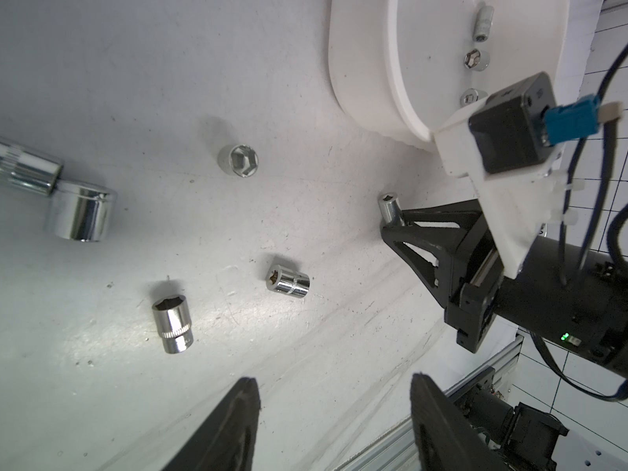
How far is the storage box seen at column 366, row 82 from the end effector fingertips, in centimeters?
13.8 centimeters away.
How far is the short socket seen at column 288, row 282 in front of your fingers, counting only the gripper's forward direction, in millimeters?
79 millimeters in the pointing direction.
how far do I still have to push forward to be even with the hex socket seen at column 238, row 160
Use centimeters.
About 7.4 centimeters along the axis.
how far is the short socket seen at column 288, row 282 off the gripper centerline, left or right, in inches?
It's 0.9 inches to the left.
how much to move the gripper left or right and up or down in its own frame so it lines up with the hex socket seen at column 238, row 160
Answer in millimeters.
The sideways and vertical offset from the gripper's axis to the hex socket seen at column 238, row 160 is 43 millimeters to the left and 59 millimeters up.
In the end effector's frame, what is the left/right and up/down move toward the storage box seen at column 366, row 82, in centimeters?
The gripper should go 2.3 centimeters to the right and 9.2 centimeters up.
